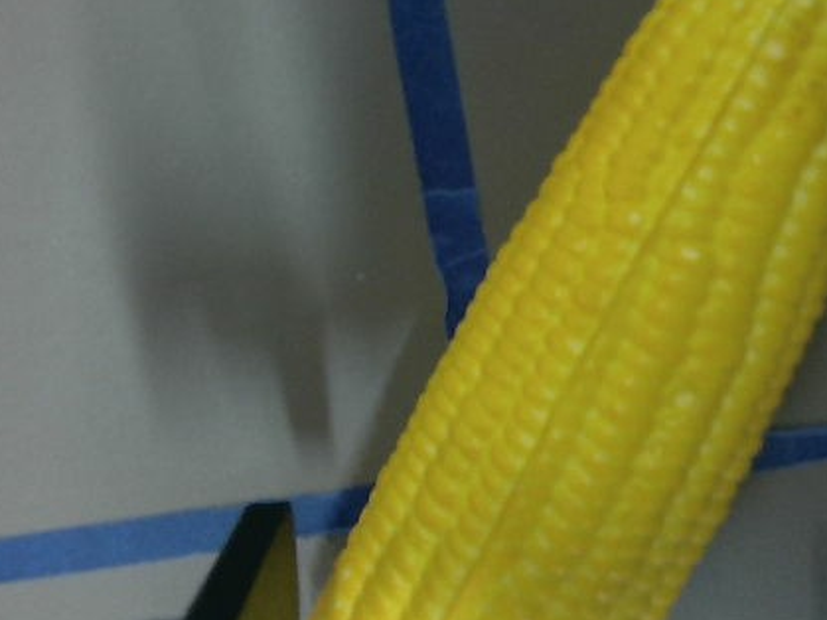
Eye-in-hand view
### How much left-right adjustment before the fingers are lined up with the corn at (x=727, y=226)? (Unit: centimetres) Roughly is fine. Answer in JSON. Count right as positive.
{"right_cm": 2}

